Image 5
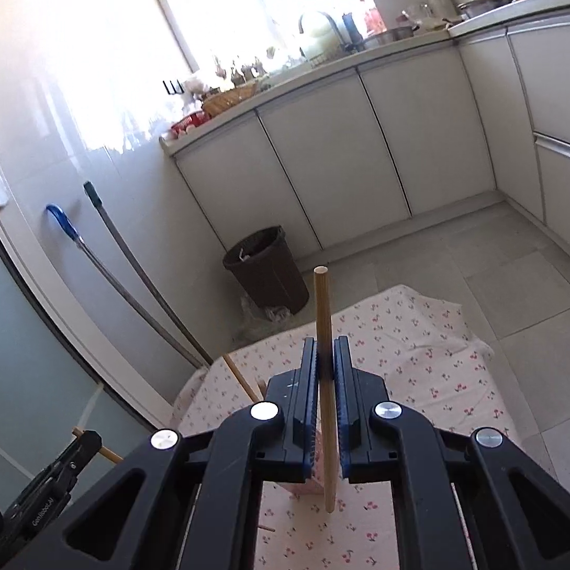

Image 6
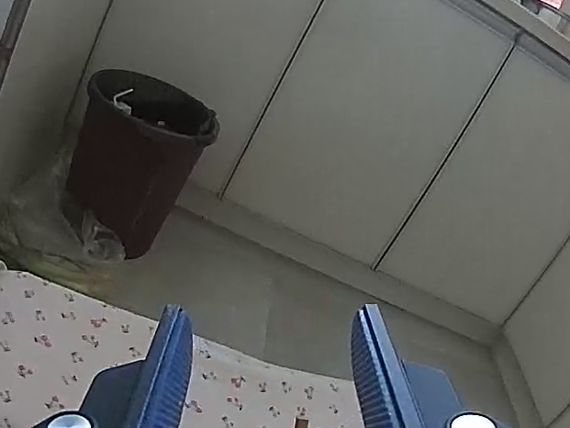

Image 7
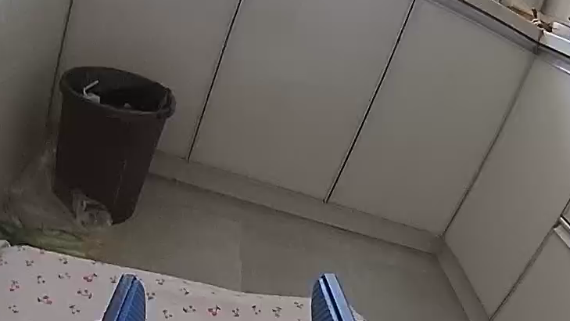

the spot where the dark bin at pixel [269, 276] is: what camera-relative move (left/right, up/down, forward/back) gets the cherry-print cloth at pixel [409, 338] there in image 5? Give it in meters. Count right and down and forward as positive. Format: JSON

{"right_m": -0.345, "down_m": -0.095, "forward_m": 0.583}

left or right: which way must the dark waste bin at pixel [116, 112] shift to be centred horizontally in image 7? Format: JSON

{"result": "right"}

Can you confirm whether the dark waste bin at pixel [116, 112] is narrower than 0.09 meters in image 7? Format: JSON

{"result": false}

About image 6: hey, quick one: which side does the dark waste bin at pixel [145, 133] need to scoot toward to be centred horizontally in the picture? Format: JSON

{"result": "right"}

